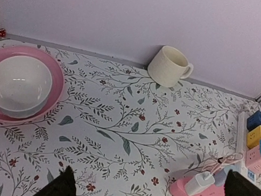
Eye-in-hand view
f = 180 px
The pink plate @ (x=55, y=69) sits on which side of the fingers, left or right? Reply in plain English. Looks like left.
What's the approach distance from the fingertips to the pink plate @ (x=55, y=69)? Reply in plain English. Estimated 27.6 cm.
